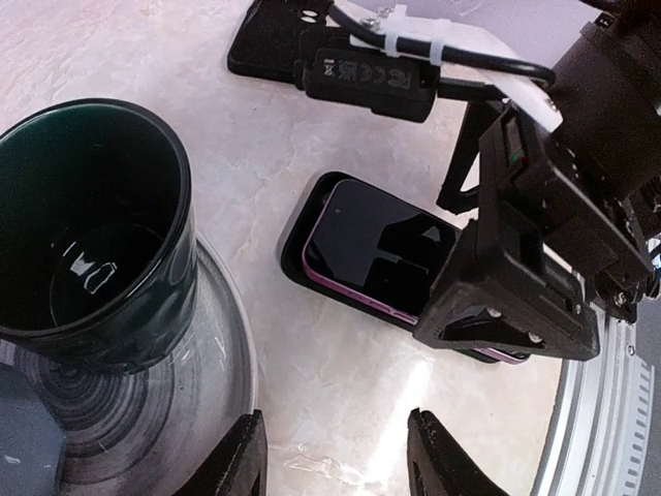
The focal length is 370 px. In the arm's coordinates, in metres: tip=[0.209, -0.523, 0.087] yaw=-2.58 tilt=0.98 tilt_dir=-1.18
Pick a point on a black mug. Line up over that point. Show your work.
Black mug: pixel (99, 262)
Where the gripper would land: (296, 430)
Gap right in the picture ~ -0.106 m
Gap up in the picture ~ 0.072 m
Picture right, in the arm's axes = (cos(yaw), sin(yaw)) = (cos(-2.58), sin(-2.58)) = (-0.846, -0.533)
Picture up, in the arm's axes = (-sin(yaw), cos(yaw)) = (0.533, -0.846)
Move = gap right * picture right + gap up * picture up = -0.106 * (-0.846, -0.533) + 0.072 * (0.533, -0.846) = (0.128, -0.004) m
Goal = tip + move = (0.209, -0.523) + (0.128, -0.004) = (0.337, -0.527) m
Length of the move = sqrt(0.128**2 + (-0.004)**2) = 0.128 m
Lined up already (within 0.02 m)? 0.128 >= 0.02, so no
